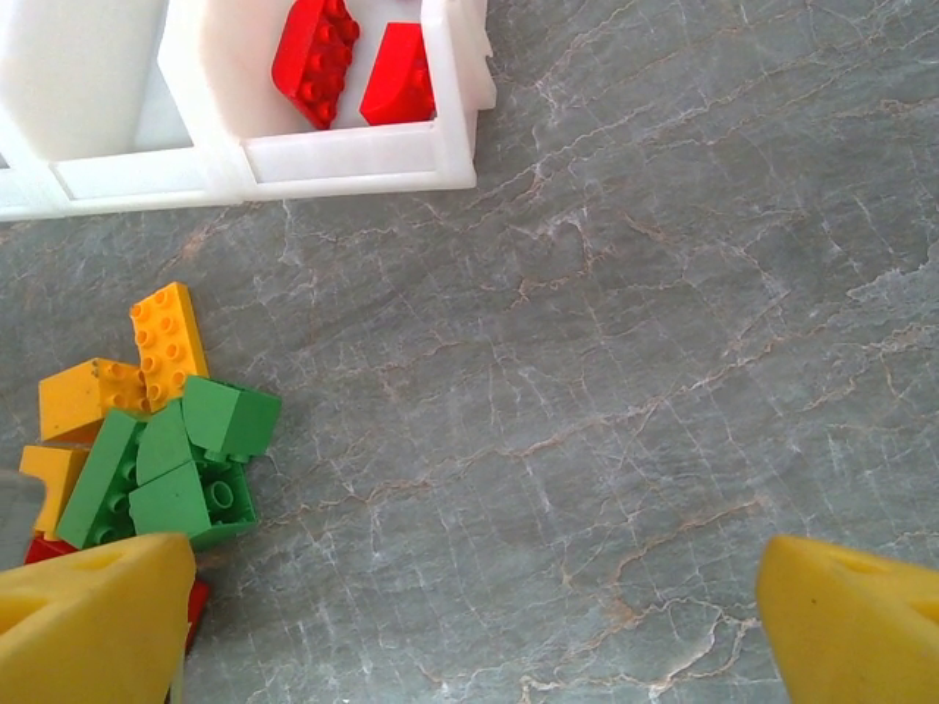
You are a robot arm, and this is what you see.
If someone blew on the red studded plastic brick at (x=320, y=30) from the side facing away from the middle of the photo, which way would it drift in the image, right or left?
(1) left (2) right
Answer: (2) right
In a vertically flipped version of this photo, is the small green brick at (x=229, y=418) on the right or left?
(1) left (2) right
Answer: (1) left
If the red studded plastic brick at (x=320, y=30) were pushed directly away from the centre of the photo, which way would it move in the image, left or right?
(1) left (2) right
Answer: (1) left
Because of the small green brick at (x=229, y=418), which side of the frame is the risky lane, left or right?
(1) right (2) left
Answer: (2) left
